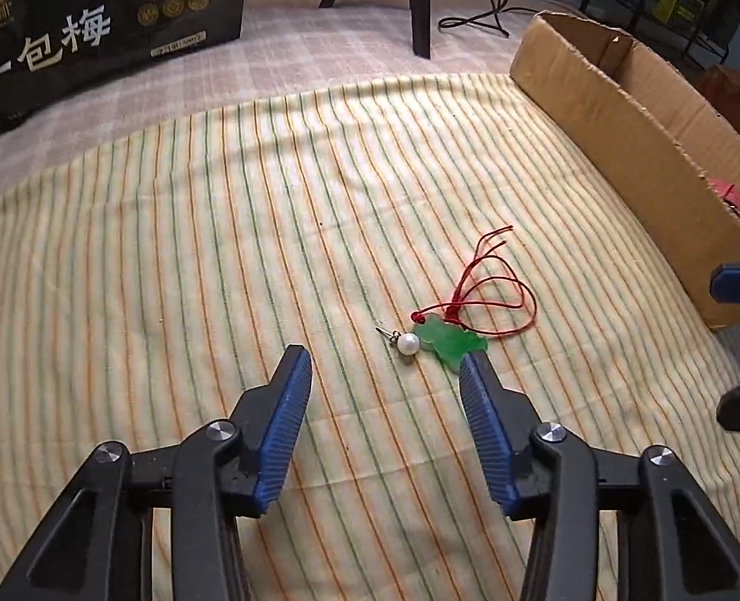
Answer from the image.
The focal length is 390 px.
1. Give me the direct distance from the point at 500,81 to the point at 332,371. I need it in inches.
10.1 in
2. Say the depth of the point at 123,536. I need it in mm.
52 mm
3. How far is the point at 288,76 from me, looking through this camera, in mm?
228 mm
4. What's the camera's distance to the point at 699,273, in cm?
17.3 cm
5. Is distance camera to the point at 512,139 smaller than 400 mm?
yes
